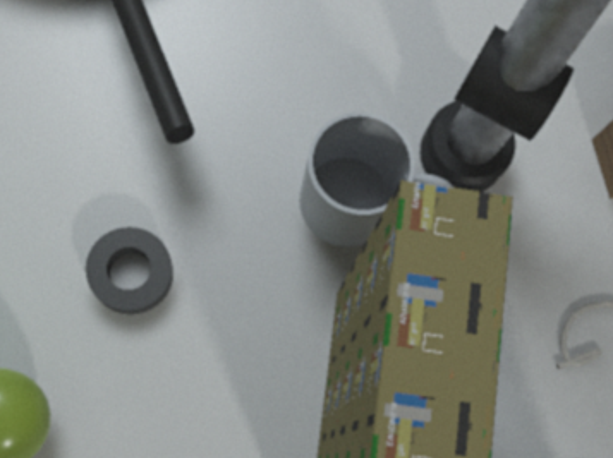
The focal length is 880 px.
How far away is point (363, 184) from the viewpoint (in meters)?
0.688

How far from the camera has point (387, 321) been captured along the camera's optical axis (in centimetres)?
39.0

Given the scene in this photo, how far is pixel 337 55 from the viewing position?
0.720 metres

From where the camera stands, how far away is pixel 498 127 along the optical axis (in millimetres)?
596

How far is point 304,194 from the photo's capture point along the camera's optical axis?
0.642 m

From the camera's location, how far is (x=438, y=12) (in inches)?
29.01

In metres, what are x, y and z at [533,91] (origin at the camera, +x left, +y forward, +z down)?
(-0.140, 0.550, -0.085)

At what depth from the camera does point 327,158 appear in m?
0.682

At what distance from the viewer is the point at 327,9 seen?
73.0cm

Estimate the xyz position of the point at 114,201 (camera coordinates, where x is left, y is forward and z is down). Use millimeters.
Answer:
(146, 673, -21)

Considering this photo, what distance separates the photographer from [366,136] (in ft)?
2.116

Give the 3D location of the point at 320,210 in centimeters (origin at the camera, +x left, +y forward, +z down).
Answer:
(-1.0, 62.1, -1.3)
